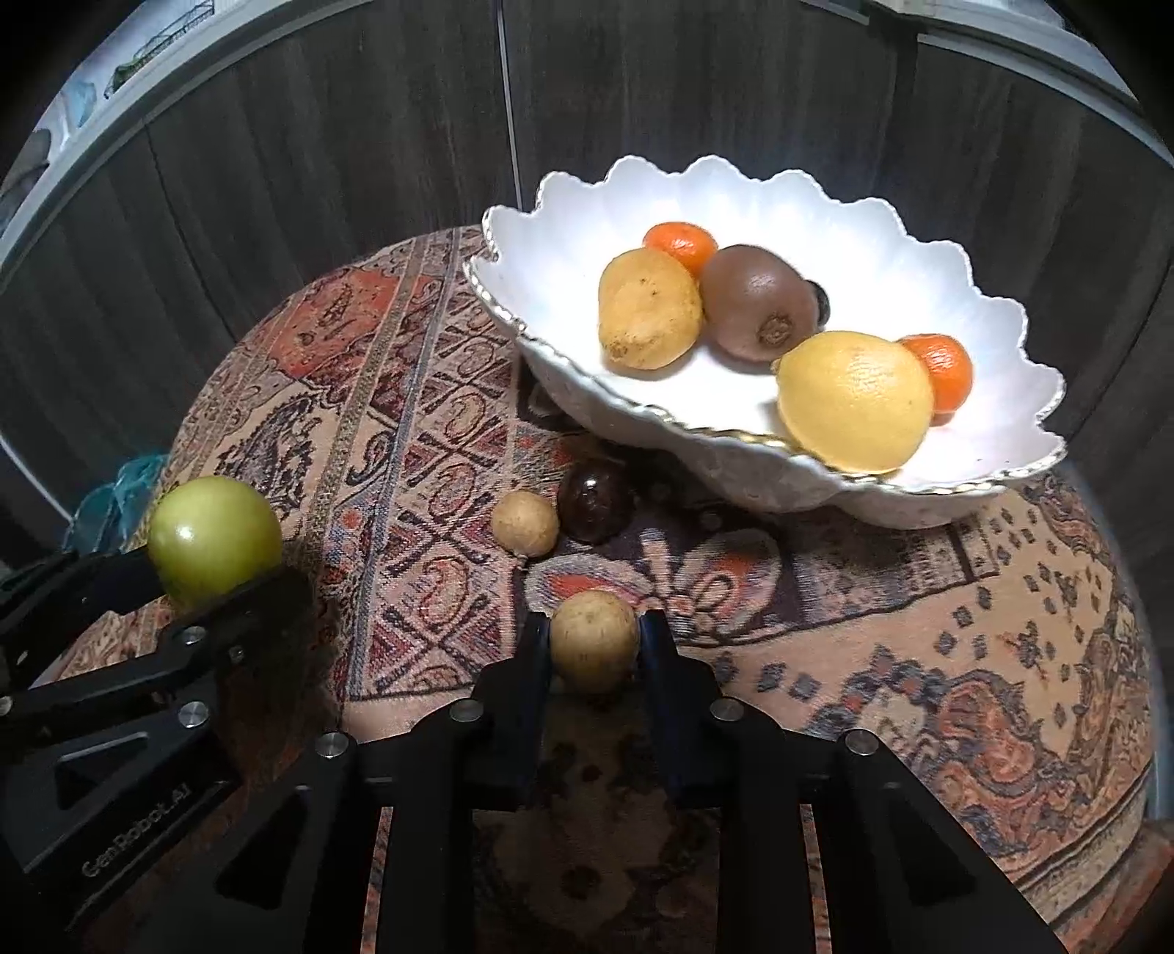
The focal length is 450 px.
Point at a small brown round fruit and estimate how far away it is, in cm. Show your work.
Location: (593, 627)
Endpoints: (593, 590), (593, 693)
Size in pixels = 693 - 590 = 103 px
Actual size ≈ 2.6 cm
Distance from the camera = focal length × actual size / size in pixels = 450 × 2.6 / 103 = 11.4 cm
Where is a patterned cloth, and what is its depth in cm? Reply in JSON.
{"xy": [376, 405], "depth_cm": 19.9}
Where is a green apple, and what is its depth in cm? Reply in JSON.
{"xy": [213, 531], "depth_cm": 9.1}
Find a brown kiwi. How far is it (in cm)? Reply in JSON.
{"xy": [760, 306], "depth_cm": 16.6}
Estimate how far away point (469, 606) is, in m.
0.143
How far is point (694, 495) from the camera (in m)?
0.168
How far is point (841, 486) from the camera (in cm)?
9.8
